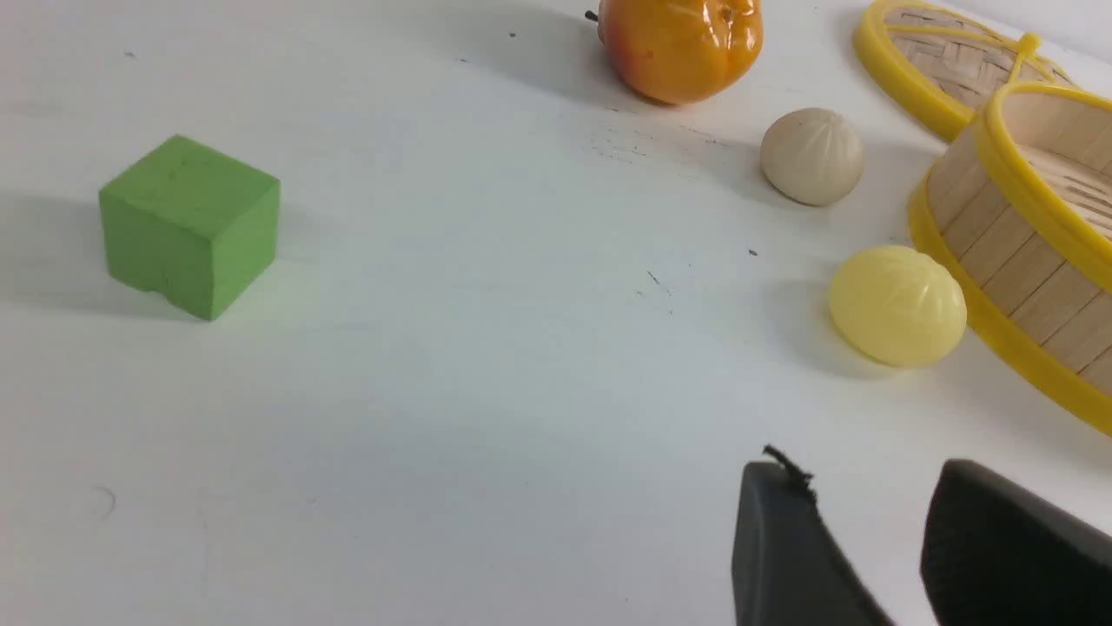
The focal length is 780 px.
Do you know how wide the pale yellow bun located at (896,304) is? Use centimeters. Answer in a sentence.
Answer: The physical width of the pale yellow bun located at (896,304) comes out to 5.4 centimeters.
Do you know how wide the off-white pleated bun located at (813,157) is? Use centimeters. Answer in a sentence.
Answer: The physical width of the off-white pleated bun located at (813,157) comes out to 5.0 centimeters.
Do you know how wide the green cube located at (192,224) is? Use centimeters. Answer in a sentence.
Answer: The physical width of the green cube located at (192,224) comes out to 5.4 centimeters.
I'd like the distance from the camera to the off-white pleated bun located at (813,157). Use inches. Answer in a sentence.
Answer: Measured from the camera, the off-white pleated bun located at (813,157) is 14.9 inches away.
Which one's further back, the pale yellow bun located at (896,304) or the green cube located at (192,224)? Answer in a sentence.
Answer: Of the two, the pale yellow bun located at (896,304) and the green cube located at (192,224), the farther is the pale yellow bun.
